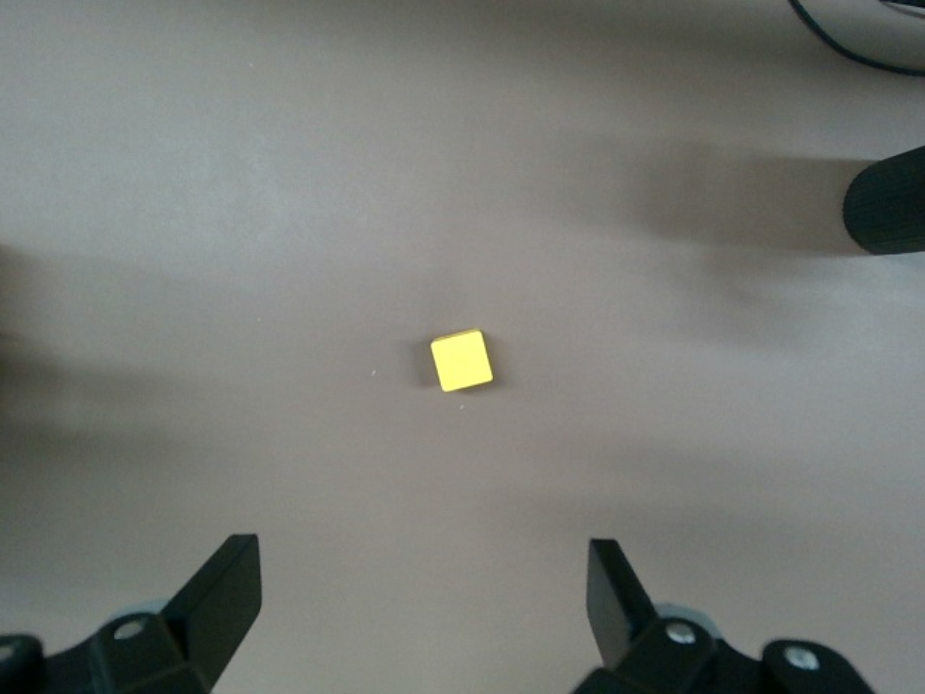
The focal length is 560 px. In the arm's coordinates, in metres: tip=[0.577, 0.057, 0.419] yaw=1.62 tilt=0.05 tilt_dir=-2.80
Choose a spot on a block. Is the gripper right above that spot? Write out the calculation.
Block: pixel (460, 359)
Spot straight below the gripper: (457, 385)
Offset right in the image: about 0.003 m
Offset up in the image: about 0.025 m
Image right, in the arm's axes = (cos(yaw), sin(yaw)) = (cos(1.62), sin(1.62)) = (-0.049, 0.999)
Image up, in the arm's axes = (-sin(yaw), cos(yaw)) = (-0.999, -0.049)
Move = offset right * image right + offset up * image up = 0.003 * (-0.049, 0.999) + 0.025 * (-0.999, -0.049) = (-0.025, 0.002) m
New position = tip + move = (0.577, 0.057) + (-0.025, 0.002) = (0.552, 0.059) m
Distance to move = sqrt((-0.025)^2 + 0.002^2) = 0.025 m
Lined up (within 0.02 m)? 0.025 >= 0.02, so no
